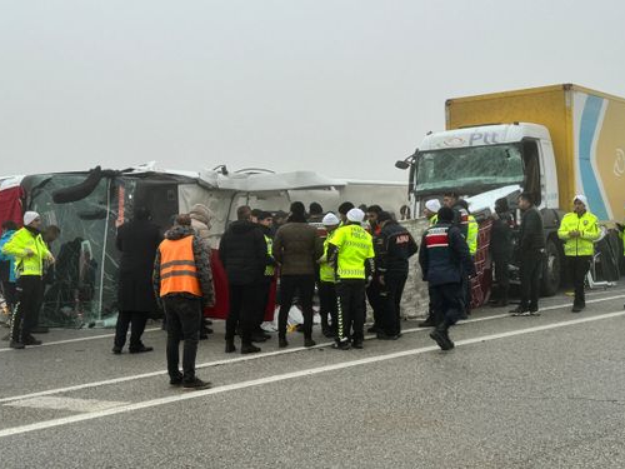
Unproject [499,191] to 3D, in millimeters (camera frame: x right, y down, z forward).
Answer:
(3177, -723, 15600)

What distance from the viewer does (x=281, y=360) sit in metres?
9.61

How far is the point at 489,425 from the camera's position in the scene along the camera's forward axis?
6.32 meters

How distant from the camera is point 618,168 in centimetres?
1828

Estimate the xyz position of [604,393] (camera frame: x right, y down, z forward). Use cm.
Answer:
(233, 127, 735)

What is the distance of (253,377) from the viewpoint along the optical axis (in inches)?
338

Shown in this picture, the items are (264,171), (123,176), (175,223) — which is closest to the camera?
(175,223)

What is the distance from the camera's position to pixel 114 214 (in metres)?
13.8

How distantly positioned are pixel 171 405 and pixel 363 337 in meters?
3.64

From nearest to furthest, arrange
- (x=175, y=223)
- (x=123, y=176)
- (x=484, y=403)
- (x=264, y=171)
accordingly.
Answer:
(x=484, y=403) < (x=175, y=223) < (x=123, y=176) < (x=264, y=171)

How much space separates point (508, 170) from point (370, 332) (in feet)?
17.7

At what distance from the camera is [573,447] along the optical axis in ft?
18.7

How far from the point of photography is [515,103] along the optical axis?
1707cm

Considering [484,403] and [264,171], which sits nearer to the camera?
[484,403]

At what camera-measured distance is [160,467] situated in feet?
17.8

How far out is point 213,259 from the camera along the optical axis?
12.3m

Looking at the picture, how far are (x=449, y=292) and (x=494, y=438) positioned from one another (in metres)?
4.12

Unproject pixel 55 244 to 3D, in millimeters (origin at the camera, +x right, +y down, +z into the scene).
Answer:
(-3902, 152, 13719)

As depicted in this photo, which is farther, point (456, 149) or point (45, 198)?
point (456, 149)

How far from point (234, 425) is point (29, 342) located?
6.41 metres

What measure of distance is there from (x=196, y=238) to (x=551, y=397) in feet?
11.2

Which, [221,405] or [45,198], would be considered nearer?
[221,405]

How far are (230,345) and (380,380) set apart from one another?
2879 mm
